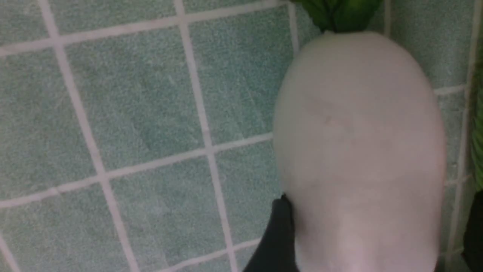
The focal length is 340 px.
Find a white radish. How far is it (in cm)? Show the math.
Pixel: (358, 151)
Endpoints: (274, 149), (445, 164)
Size in pixels = √((445 − 274)² + (164 − 149)²) = 172 px
Actual size ≈ 5.4 cm
Depth = focal length × actual size ÷ size in pixels = 340 × 5.4 ÷ 172 = 10.7 cm
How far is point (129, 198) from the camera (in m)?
0.131
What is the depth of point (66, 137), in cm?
11.7
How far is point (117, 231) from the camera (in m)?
0.134
